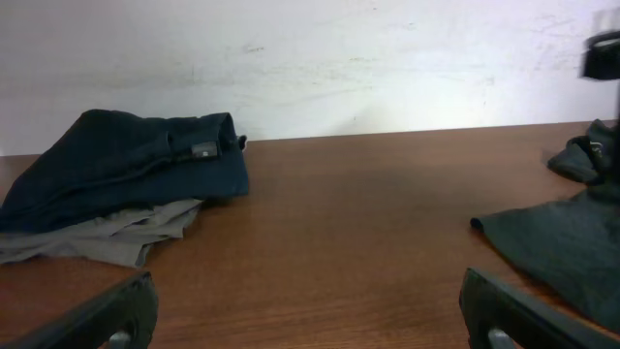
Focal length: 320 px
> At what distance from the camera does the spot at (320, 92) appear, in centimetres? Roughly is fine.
Somewhere near 59 cm.
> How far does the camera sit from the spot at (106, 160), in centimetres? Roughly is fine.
Estimated at 37 cm.
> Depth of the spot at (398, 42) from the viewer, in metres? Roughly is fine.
It's about 0.56 m away.
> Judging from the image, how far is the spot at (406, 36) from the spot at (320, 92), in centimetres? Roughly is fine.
The distance is about 18 cm.
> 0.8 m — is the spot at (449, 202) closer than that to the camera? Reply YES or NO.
YES.
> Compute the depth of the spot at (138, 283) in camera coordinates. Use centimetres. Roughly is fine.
The camera is 9 cm from the spot at (138, 283).
